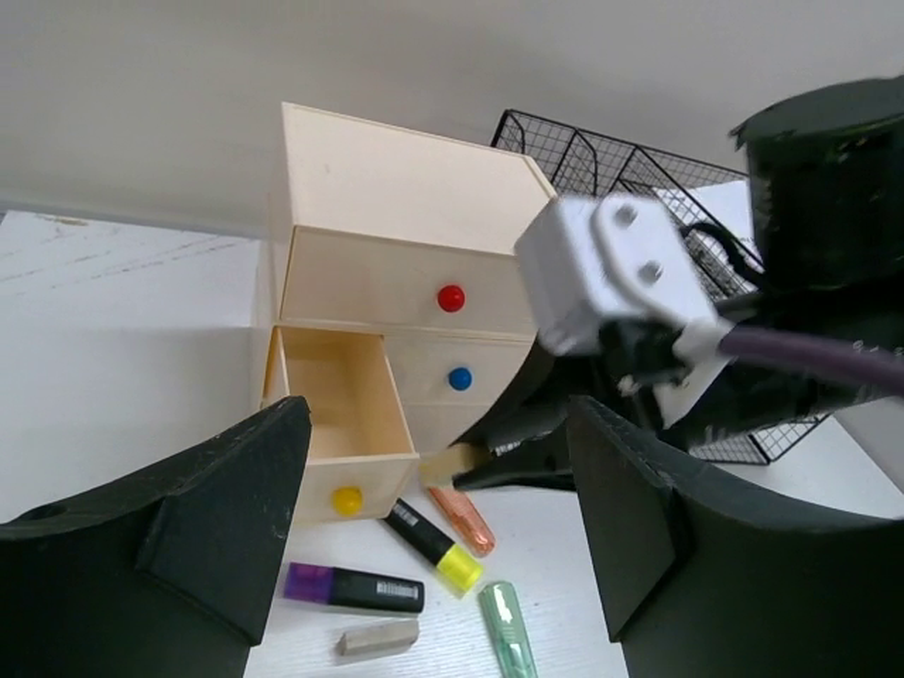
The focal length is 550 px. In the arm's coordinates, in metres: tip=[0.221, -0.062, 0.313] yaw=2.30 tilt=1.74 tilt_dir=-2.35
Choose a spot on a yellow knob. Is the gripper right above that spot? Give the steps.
Yellow knob: at (346, 497)
Spot straight below the gripper: below the picture
Offset right in the picture ≈ 0.001 m
Offset up in the picture ≈ 0.093 m
Picture right, in the arm's axes = (cos(yaw), sin(yaw)) = (cos(2.30), sin(2.30)) = (-0.666, 0.746)
Picture up, in the arm's axes = (-sin(yaw), cos(yaw)) = (-0.746, -0.666)
Move = offset right × picture right + offset up × picture up = 0.001 × (-0.666, 0.746) + 0.093 × (-0.746, -0.666) = (-0.070, -0.061) m
Target = tip + move = (0.221, -0.062) + (-0.070, -0.061) = (0.151, -0.123) m
Distance to move = √((-0.070)² + (-0.061)²) = 0.093 m
Lined up (within 0.02 m)? 0.093 ≥ 0.02, so no
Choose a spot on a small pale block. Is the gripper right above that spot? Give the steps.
Small pale block: at (397, 634)
Spot straight below the gripper: below the picture
Offset right in the picture ≈ 0.064 m
Offset up in the picture ≈ 0.061 m
Picture right, in the arm's axes = (cos(yaw), sin(yaw)) = (cos(2.30), sin(2.30)) = (-0.666, 0.746)
Picture up, in the arm's axes = (-sin(yaw), cos(yaw)) = (-0.746, -0.666)
Move = offset right × picture right + offset up × picture up = 0.064 × (-0.666, 0.746) + 0.061 × (-0.746, -0.666) = (-0.088, 0.007) m
Target = tip + move = (0.221, -0.062) + (-0.088, 0.007) = (0.133, -0.055) m
Distance to move = √((-0.088)² + 0.007²) = 0.088 m
Lined up (within 0.02 m)? 0.088 ≥ 0.02, so no
